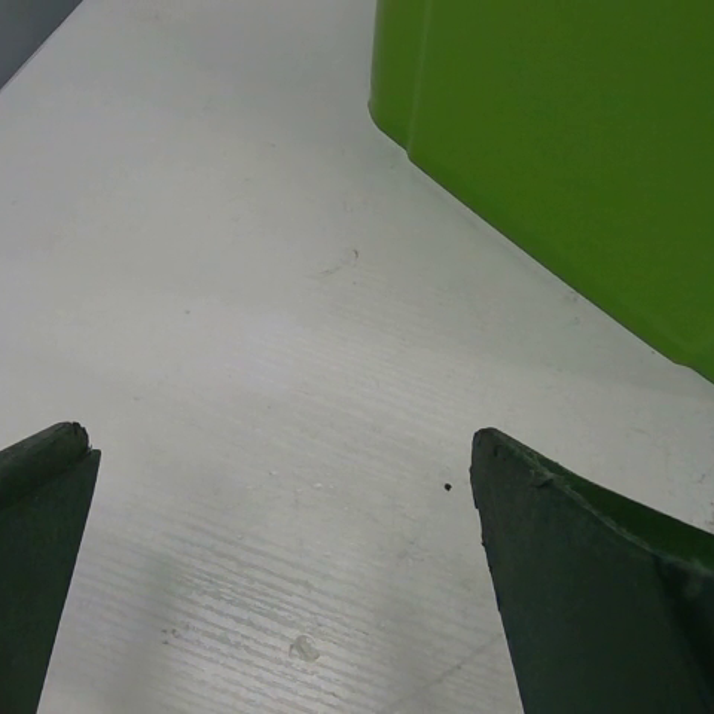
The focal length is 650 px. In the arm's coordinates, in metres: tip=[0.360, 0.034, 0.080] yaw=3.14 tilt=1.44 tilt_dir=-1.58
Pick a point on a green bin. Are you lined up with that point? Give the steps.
Green bin: at (686, 142)
Where the gripper would land if lowered vertically: (276, 532)
Error right in the image ≈ 0.120 m
Error up in the image ≈ 0.094 m
Image right, in the arm's axes = (cos(yaw), sin(yaw)) = (cos(3.14), sin(3.14)) = (-1.000, 0.002)
Image up, in the arm's axes = (-sin(yaw), cos(yaw)) = (-0.002, -1.000)
Move = error right · image right + error up · image up = 0.120 · (-1.000, 0.002) + 0.094 · (-0.002, -1.000) = (-0.120, -0.094) m
Target = tip + move = (0.360, 0.034) + (-0.120, -0.094) = (0.240, -0.060) m
Distance to move = √((-0.120)² + (-0.094)²) = 0.152 m
Lined up (within 0.02 m)? 0.152 ≥ 0.02, so no
